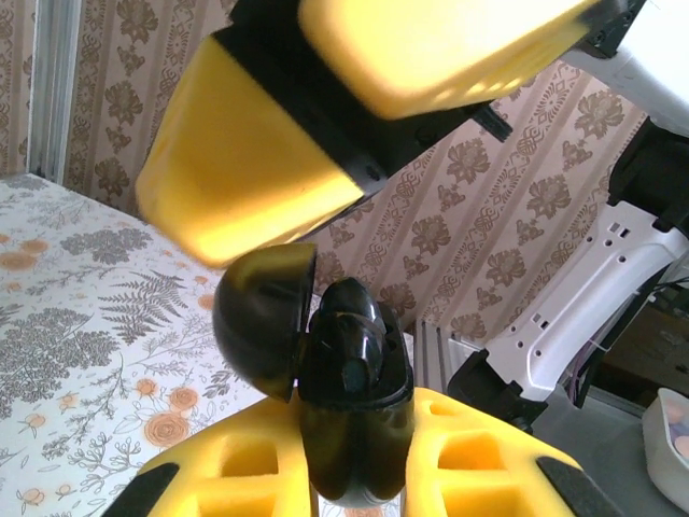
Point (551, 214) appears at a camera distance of 667 millimeters.
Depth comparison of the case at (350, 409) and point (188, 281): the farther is point (188, 281).
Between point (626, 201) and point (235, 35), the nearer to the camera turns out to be point (235, 35).
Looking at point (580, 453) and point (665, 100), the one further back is point (580, 453).
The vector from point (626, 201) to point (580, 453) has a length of 422 millimeters.
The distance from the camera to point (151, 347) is 473 millimeters.
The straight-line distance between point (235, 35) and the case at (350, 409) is 101 millimeters.
